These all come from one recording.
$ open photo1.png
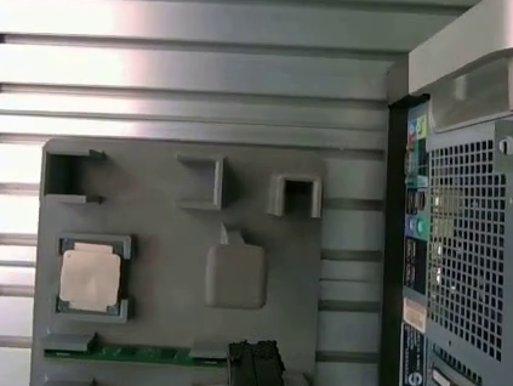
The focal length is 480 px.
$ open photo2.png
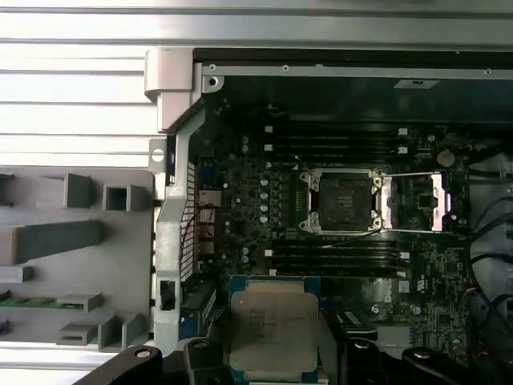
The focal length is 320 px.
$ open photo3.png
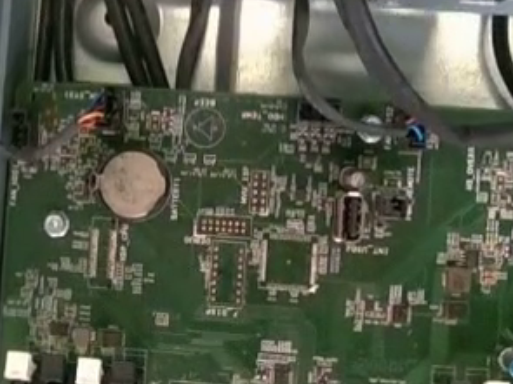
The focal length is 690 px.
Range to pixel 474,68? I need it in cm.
22.5
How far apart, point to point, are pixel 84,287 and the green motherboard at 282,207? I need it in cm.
6.6
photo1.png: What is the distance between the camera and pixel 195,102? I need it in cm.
37.6
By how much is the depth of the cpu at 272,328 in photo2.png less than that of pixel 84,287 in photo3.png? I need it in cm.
6.0
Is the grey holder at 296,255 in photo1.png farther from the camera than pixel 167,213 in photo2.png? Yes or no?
Yes
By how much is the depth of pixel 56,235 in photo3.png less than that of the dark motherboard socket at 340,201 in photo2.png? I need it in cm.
14.8
